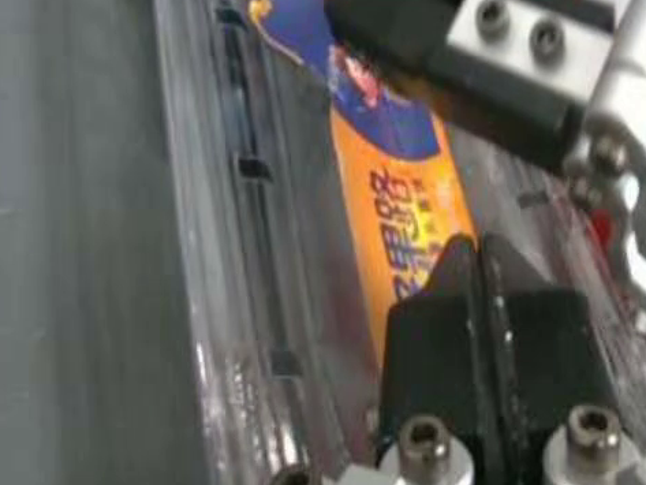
farther item, the spot at (149, 437) vs the spot at (146, 14)	The spot at (146, 14)
farther from viewpoint the spot at (363, 120) vs the spot at (516, 114)	The spot at (363, 120)
the spot at (23, 219) distance from lens	14.3 cm
the spot at (90, 112) depth value	16.3 cm
depth at the spot at (75, 133)	15.9 cm
Euclidean distance the spot at (90, 112) to the spot at (516, 114)	11.0 cm
